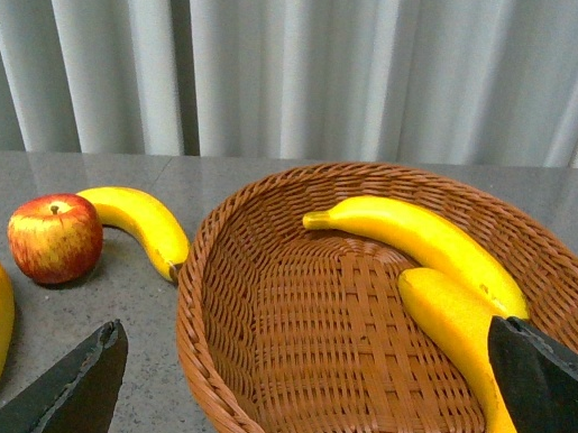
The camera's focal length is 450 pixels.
Along the tool axis, the apple at pixel (x=56, y=229) sits beyond the tool tip by twenty-two centimetres.
Along the tool axis, the brown wicker basket at pixel (x=320, y=381) sits beyond the tool tip by twelve centimetres.
The horizontal and vertical correction to target the brown wicker basket at pixel (x=320, y=381) is three centimetres to the right and fifteen centimetres down.
The TCP must translate sideways to align with the apple at pixel (x=56, y=229), by sixteen centimetres to the left.
